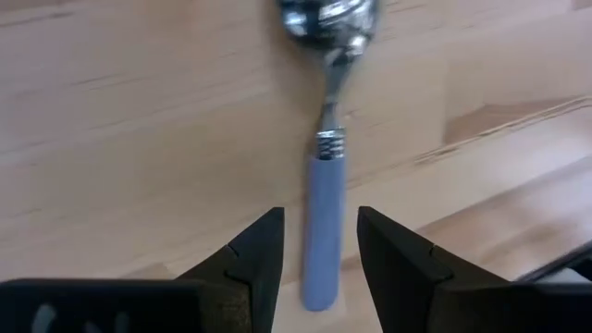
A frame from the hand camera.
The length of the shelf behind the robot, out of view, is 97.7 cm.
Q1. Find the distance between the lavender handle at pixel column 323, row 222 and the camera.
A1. Around 4.5 inches.

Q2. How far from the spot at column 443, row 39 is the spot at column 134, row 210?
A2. Around 4.8 inches.

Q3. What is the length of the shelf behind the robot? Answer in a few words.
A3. 97.7 cm

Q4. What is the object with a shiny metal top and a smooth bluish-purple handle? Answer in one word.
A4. Spoon

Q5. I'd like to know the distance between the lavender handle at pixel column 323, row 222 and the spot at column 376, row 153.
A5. Around 1.4 inches.

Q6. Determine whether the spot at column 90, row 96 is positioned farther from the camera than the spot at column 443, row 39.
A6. Nope.

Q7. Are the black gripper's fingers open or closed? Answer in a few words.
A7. They are open.

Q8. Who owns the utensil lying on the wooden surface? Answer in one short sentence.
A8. The photo can't tell me who owns it.

